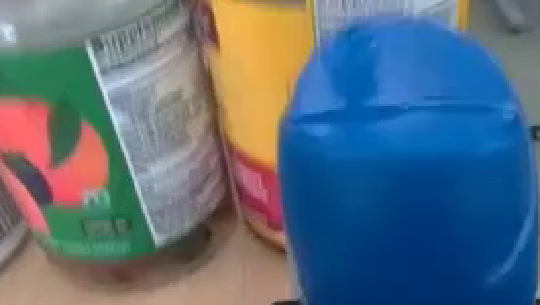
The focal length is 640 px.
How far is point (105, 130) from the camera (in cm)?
15.1
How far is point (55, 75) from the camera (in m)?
0.140
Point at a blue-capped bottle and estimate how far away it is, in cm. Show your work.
Pixel: (409, 172)
Edge pixels: (302, 290), (536, 261)
Size in the image = √((536 - 302)² + (290 - 261)²) = 236 px
Actual size ≈ 3.4 cm
Depth = focal length × actual size / size in the image = 640 × 3.4 / 236 = 9.2 cm
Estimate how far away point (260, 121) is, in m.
0.159
